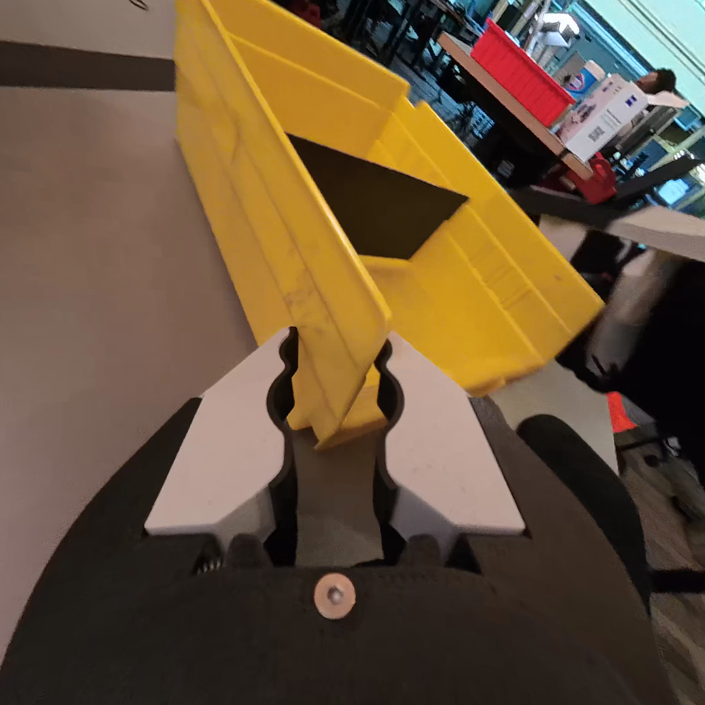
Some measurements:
> From the camera's point of view, which is nearer: the surface at (626, 32) or the surface at (284, 228)?
The surface at (284, 228).
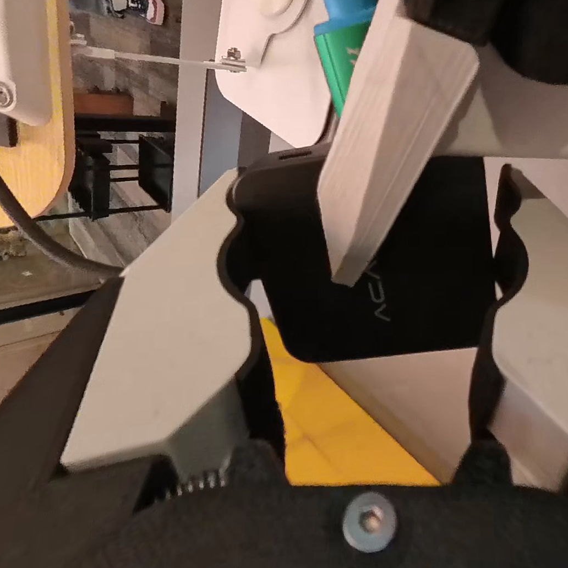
> From the camera's point of view, which is nearer: the surface at (167, 438) or the surface at (195, 93)?
The surface at (167, 438).
